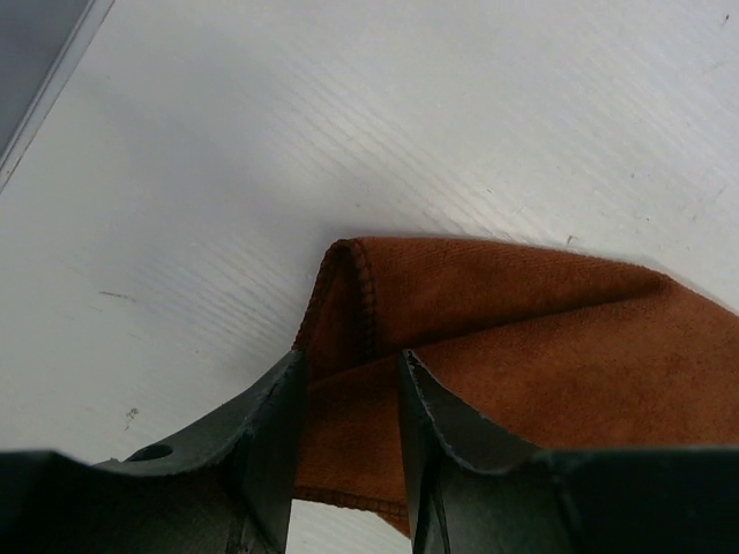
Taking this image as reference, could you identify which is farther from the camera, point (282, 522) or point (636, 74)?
point (636, 74)

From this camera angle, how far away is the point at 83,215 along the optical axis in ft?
0.526

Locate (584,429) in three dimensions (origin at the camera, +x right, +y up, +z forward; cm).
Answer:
(8.4, -6.0, 18.1)

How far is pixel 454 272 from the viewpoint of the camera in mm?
160

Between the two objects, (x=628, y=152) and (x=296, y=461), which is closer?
(x=296, y=461)

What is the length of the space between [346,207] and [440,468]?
119mm

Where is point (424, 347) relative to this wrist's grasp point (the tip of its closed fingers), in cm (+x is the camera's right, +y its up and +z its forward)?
(2.5, 0.0, 1.3)

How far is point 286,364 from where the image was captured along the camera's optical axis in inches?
4.91

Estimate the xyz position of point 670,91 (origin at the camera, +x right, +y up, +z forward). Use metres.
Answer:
(0.106, 0.068, 0.161)

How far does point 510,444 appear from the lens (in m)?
0.073

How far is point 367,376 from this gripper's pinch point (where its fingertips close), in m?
0.014

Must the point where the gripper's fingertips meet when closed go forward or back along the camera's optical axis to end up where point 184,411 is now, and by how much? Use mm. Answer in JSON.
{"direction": "forward", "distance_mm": 29}

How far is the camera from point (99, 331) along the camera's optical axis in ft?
0.555

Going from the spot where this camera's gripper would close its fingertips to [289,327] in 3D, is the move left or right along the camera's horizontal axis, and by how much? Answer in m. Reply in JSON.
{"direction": "left", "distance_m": 0.025}

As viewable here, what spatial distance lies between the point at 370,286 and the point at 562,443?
10.6 cm

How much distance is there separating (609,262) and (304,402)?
0.122 metres

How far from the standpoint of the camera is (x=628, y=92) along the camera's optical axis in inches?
6.30

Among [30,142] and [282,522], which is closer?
[282,522]

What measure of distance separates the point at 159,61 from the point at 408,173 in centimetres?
9.3

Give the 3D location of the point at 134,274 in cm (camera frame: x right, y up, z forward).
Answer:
(-9.0, 0.2, 16.5)

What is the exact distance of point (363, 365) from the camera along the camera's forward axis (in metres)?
0.159

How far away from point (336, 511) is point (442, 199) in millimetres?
137

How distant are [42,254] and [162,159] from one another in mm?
57

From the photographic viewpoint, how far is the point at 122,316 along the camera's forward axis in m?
0.168

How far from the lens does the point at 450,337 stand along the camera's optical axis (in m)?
0.167
